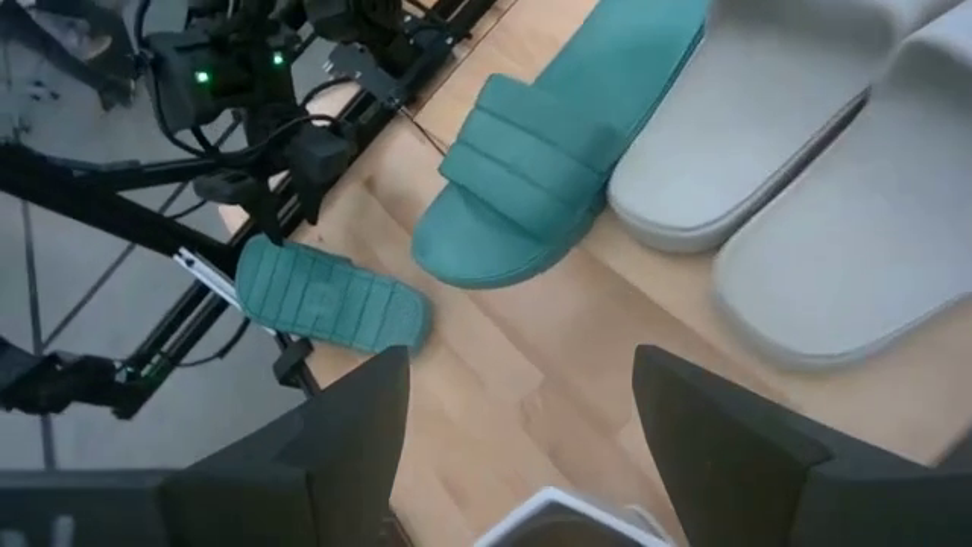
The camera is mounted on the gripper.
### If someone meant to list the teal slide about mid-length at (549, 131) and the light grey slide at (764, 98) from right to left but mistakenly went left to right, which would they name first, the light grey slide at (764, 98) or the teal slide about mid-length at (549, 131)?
The teal slide about mid-length.

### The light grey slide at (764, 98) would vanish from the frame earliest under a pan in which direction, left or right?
Left.

